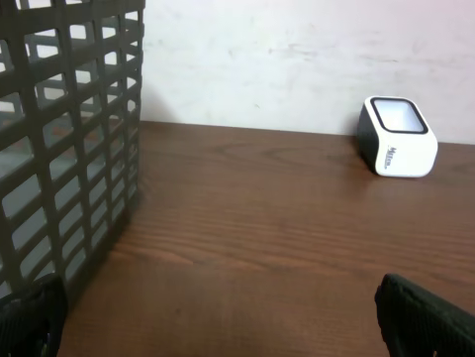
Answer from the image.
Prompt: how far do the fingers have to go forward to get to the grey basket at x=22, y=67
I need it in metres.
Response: 0.086

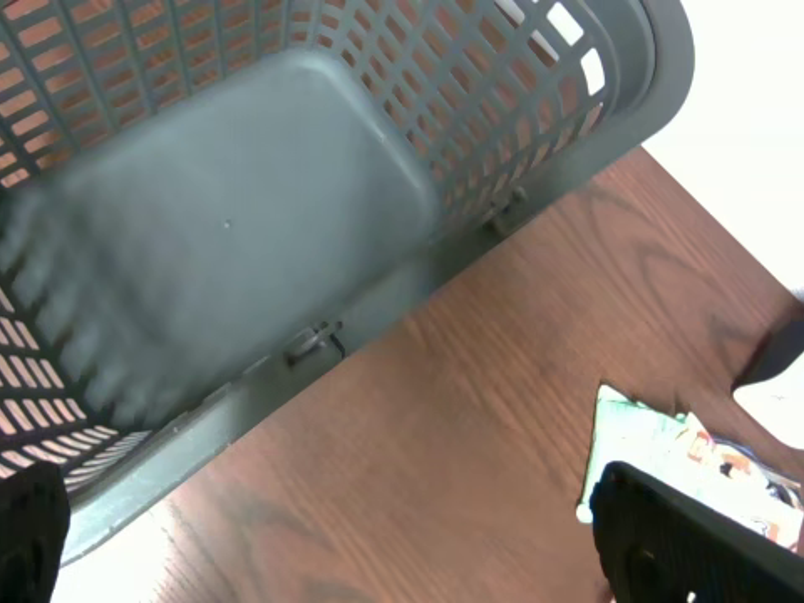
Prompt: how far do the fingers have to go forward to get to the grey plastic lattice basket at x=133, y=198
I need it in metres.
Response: 0.386

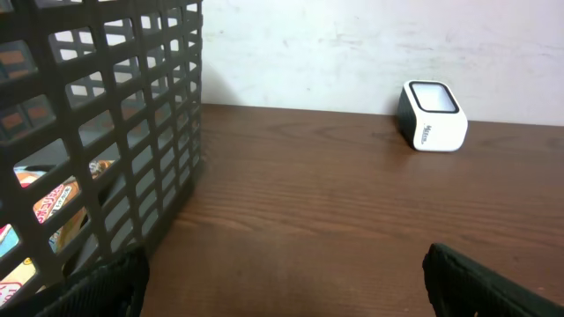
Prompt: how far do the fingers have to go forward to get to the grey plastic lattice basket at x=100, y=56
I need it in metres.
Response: 0.092

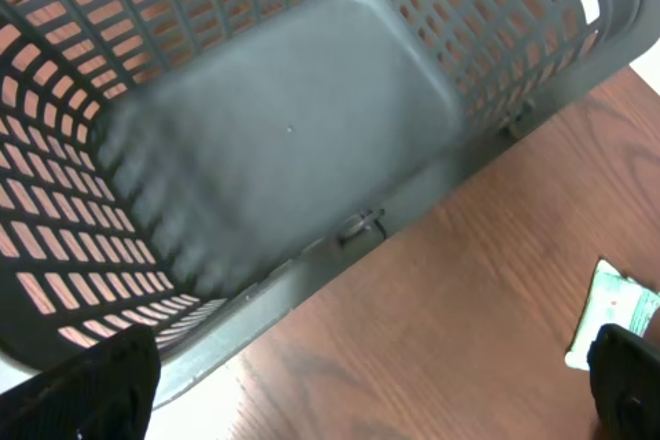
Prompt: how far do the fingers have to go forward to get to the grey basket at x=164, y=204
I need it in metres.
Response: 0.338

